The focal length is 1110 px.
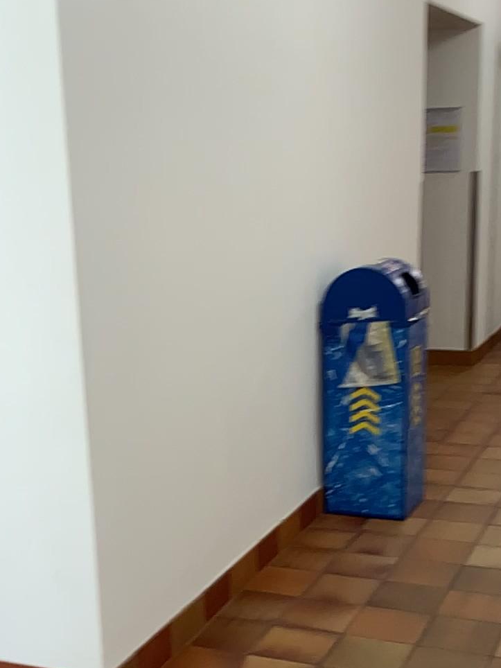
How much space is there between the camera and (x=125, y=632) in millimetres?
3208

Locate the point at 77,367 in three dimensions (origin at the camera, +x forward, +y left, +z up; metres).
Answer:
(2.95, 0.46, -0.09)

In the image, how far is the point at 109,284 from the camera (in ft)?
9.97

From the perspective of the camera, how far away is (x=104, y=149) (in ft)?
9.83

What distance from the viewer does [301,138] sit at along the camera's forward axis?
4.38 m

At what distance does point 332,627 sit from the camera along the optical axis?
3.63 meters

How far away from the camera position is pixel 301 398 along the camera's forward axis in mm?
4507

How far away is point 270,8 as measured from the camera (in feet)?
13.2

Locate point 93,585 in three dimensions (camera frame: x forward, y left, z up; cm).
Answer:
(304, 44, -70)

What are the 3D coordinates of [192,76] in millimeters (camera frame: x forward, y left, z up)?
(3447, 176, 778)

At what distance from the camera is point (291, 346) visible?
4.37m

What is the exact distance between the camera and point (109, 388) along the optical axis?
3057mm
